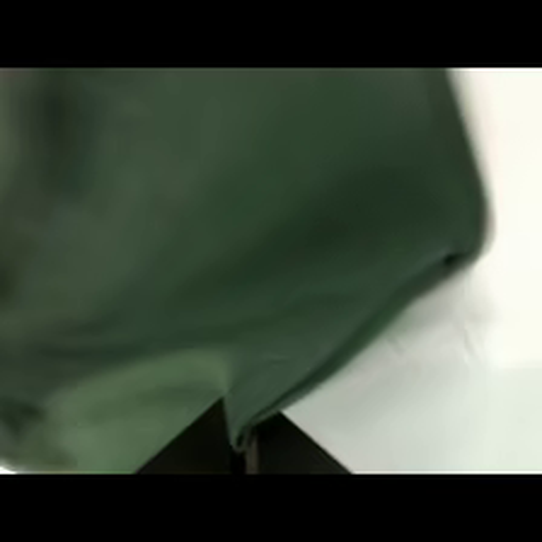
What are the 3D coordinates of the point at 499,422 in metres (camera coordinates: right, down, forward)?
(0.125, 0.057, 0.262)

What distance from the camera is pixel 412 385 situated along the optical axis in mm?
286

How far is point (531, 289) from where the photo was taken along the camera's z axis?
24.1 cm

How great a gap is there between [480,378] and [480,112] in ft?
0.396

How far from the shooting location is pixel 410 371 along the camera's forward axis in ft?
0.936

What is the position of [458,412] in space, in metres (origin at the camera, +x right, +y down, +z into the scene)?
(0.110, 0.055, 0.273)

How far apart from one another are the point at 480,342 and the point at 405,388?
4.7cm

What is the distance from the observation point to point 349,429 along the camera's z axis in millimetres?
317

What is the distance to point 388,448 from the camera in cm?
30.5

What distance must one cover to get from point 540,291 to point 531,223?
0.029 m

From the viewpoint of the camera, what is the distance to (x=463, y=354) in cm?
26.6

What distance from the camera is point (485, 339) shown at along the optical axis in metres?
0.258

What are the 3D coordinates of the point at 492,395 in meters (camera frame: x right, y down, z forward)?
(0.121, 0.045, 0.262)

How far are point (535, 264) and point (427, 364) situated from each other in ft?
0.230

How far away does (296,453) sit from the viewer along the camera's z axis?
0.141 meters

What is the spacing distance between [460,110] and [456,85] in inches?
0.41

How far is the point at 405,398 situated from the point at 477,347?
0.158 feet

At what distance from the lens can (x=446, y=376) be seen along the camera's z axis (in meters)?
0.273
